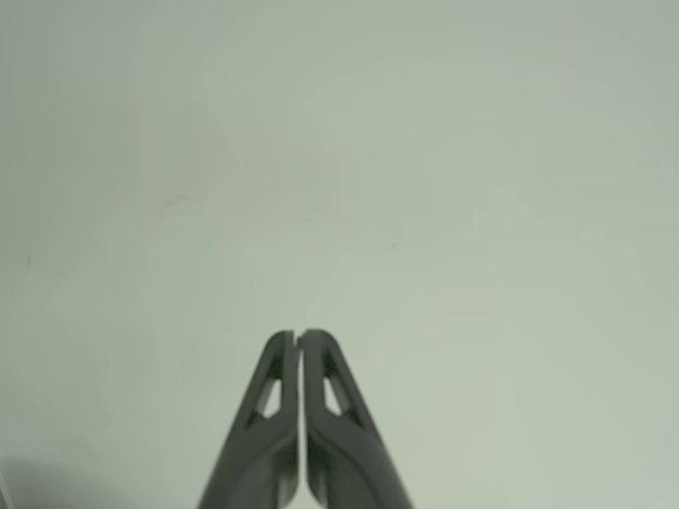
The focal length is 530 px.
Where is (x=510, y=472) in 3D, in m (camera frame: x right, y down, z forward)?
(0.248, 0.318, 0.766)

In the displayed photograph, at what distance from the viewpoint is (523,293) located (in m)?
0.646

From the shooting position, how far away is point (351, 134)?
0.555 metres

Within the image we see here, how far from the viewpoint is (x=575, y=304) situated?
0.656 m

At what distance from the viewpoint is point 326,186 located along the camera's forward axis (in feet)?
1.890

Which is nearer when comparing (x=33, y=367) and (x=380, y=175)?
(x=380, y=175)

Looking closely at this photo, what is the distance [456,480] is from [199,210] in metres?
0.537

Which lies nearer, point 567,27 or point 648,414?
point 567,27

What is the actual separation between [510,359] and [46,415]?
0.625m

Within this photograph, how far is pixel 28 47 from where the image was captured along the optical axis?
496 millimetres

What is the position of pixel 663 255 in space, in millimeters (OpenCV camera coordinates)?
(367, 3, 636)

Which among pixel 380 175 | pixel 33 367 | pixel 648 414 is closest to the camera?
pixel 380 175

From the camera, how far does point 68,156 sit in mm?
540

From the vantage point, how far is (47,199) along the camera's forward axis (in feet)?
1.823

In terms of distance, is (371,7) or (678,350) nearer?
(371,7)

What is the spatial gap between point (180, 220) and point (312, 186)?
0.150 m

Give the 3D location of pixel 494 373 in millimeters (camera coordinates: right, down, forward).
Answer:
(199, 155, 692)

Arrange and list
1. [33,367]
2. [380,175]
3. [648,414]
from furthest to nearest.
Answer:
[648,414], [33,367], [380,175]

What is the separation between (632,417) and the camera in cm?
73.0

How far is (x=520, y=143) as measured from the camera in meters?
0.574

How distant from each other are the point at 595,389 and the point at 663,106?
35.3cm

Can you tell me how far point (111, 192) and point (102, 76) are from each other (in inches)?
4.63

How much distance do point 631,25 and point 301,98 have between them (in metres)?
0.316
